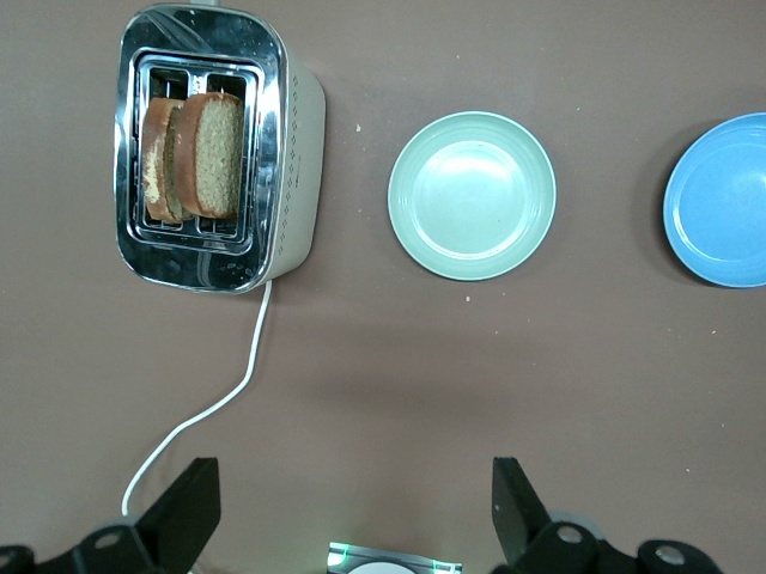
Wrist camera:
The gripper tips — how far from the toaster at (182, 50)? around 39.2 cm
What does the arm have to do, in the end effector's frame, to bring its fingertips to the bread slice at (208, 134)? 13.8 cm to the left / 17.3 cm up / 23.4 cm forward
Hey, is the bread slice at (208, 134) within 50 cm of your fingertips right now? yes
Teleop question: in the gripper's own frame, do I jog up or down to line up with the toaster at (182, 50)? up
